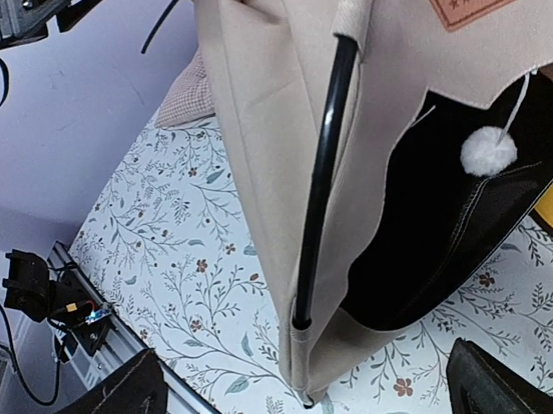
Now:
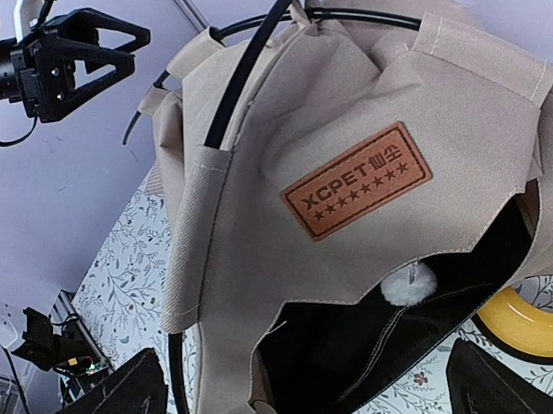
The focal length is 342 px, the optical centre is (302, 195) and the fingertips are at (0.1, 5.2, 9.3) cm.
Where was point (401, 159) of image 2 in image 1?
out of view
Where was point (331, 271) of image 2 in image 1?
[464, 66]
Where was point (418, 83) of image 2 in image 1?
out of view
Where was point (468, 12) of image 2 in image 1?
out of view
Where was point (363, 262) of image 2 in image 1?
[491, 61]
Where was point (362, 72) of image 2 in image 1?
out of view
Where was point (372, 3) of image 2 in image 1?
out of view
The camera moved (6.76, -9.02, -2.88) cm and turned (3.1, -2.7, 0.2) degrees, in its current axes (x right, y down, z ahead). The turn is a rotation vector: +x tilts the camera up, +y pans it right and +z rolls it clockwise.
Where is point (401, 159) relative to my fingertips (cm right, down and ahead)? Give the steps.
Match in image 1: out of view, so can't triangulate
Depth by eye ≈ 14.4 cm
Right of the camera = (x − centre x) × depth / focal length = (401 − 302) × 14.4 / 342 = 4.2 cm
Down from the camera = (y − centre y) × depth / focal length = (159 − 195) × 14.4 / 342 = -1.5 cm
Offset = (right, down, depth) − fingertips = (4.2, -1.5, 14.4) − (0.1, 5.2, 9.3) = (4.1, -6.7, 5.1) cm
Would closing now pinch that exact spot? no
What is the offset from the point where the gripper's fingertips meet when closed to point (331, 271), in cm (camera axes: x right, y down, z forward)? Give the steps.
Match in image 1: (464, 66)
Lens distortion: too large to triangulate
Depth by eye ≈ 16.8 cm
Right of the camera = (x − centre x) × depth / focal length = (331 − 302) × 16.8 / 342 = 1.4 cm
Down from the camera = (y − centre y) × depth / focal length = (271 − 195) × 16.8 / 342 = 3.7 cm
Offset = (right, down, depth) − fingertips = (1.4, 3.7, 16.8) − (0.1, 5.2, 9.3) = (1.3, -1.5, 7.5) cm
Would closing now pinch that exact spot? no
